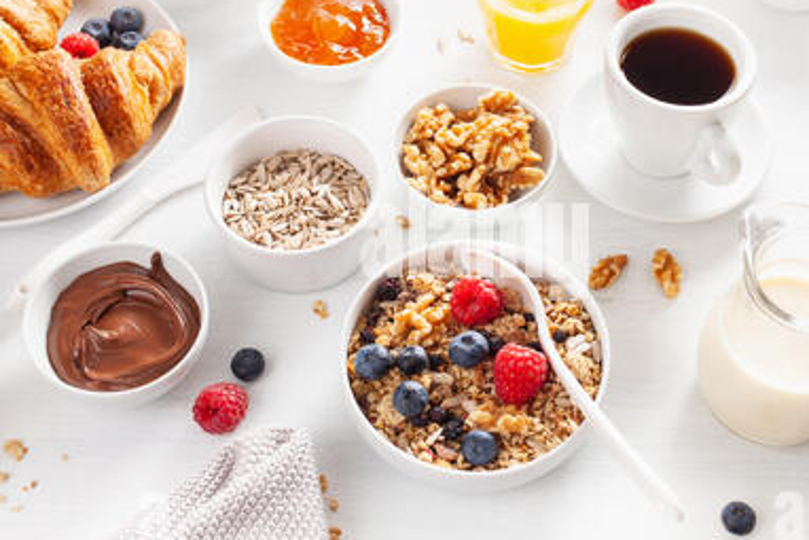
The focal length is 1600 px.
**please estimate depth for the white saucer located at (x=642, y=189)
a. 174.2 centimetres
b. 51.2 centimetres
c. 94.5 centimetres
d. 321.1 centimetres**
c

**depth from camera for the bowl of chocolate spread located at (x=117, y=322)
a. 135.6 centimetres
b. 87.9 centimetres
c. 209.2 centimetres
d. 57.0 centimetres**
b

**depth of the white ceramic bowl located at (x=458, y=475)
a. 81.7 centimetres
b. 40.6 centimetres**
a

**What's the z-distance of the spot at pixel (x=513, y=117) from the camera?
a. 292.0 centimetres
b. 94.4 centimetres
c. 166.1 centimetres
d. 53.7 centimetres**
b

